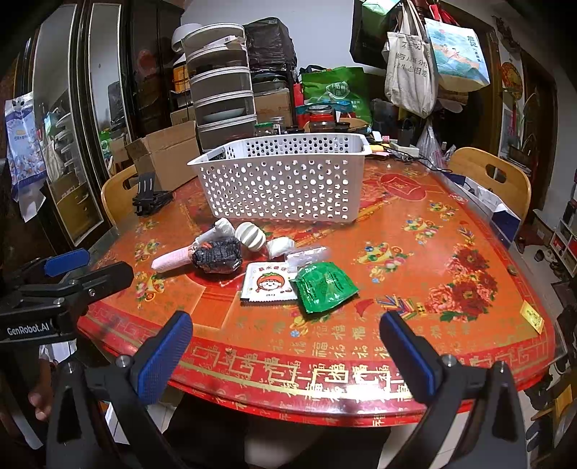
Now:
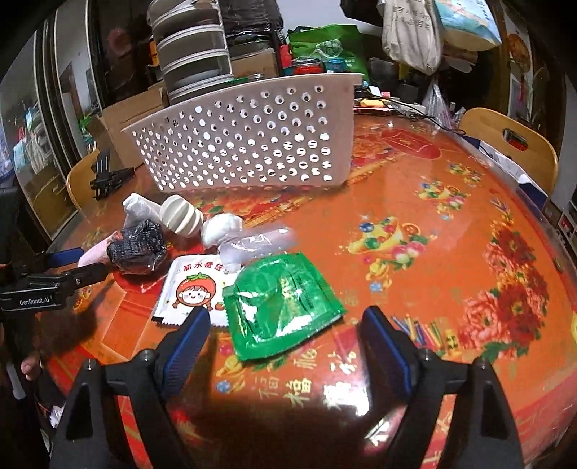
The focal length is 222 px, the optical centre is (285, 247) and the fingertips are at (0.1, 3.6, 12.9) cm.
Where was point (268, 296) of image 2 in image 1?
[319, 282]
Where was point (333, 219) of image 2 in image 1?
[347, 243]
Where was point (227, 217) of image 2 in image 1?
[287, 239]
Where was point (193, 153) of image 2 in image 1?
[253, 192]
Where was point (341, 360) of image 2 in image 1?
[359, 315]
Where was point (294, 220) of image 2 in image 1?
[325, 243]
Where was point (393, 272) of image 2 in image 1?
[385, 273]
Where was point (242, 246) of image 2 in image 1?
[299, 257]
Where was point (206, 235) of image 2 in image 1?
[272, 250]
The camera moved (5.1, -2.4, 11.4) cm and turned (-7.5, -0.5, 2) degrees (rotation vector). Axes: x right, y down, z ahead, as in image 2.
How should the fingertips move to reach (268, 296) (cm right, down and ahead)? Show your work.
Same point in image 1: (319, 282)
Lens distortion: small
With the camera's turn undone = (319, 282) rotated by (7.5, 0.5, -2) degrees = (321, 251)
Parallax in x = 321 − 268 = 53 px
Pixels from centre = 321 − 285 = 36 px
Depth = (focal length × move right − pixels from centre × move ahead) ÷ parallax = (222 × 5.1 − 36 × 11.4) ÷ 53 = (1132.2 − 410.4) ÷ 53 = 721.8 ÷ 53 = 13.6 cm
Right of the camera = (x − centre x) × depth ÷ focal length = (268 − 285) × 13.6 ÷ 222 = -1.0 cm
Down from the camera = (y − centre y) × depth ÷ focal length = (296 − 247) × 13.6 ÷ 222 = 3.0 cm
Offset = (right, down, depth) − fingertips = (-1.0, 3.0, 13.6) − (0.1, 3.6, 12.9) = (-1.1, -0.6, 0.7) cm
Is that point where the fingertips would close? maybe
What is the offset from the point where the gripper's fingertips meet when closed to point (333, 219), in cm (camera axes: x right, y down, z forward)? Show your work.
Same point in image 1: (347, 243)
Lens distortion: too large to triangulate
Depth ≈ 20.3 cm
Right of the camera = (x − centre x) × depth ÷ focal length = (333 − 285) × 20.3 ÷ 222 = 4.4 cm
Down from the camera = (y − centre y) × depth ÷ focal length = (219 − 247) × 20.3 ÷ 222 = -2.6 cm
Offset = (right, down, depth) − fingertips = (4.4, -2.6, 20.3) − (0.1, 3.6, 12.9) = (4.3, -6.2, 7.4) cm
Is that point where the fingertips would close? no
